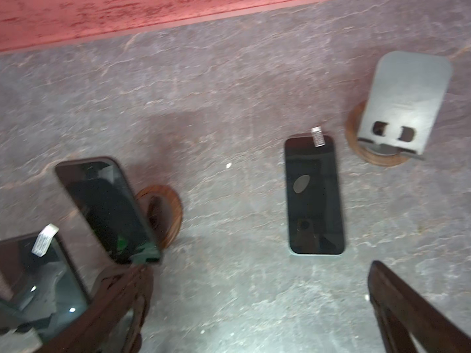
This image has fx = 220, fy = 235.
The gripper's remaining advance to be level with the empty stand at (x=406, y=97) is 173 millimetres.
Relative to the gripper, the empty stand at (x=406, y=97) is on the right.
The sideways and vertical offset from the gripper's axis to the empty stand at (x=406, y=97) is 164 millimetres to the right and 26 millimetres up.
